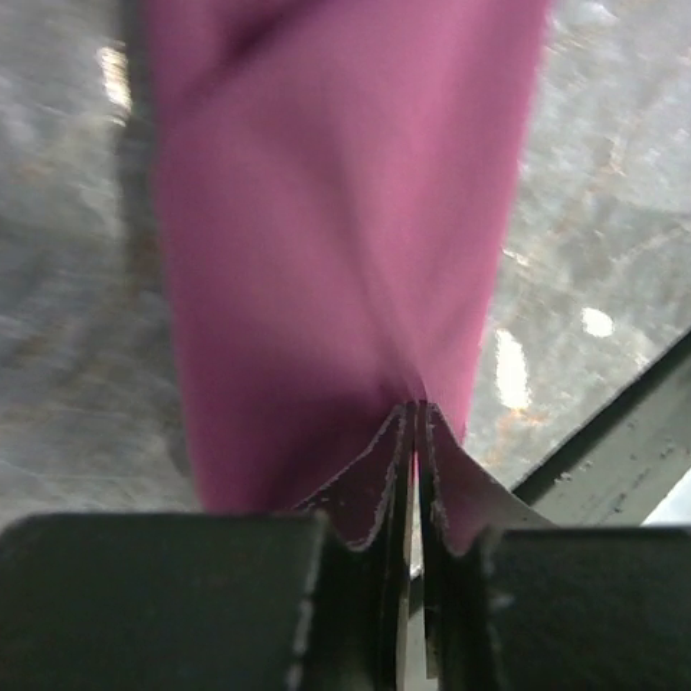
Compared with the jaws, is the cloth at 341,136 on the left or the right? From what I can see, left.
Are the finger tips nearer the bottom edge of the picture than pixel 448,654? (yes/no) No.
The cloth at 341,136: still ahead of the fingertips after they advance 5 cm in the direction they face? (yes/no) No
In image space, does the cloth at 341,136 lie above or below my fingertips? In the picture, the cloth at 341,136 is above the fingertips.
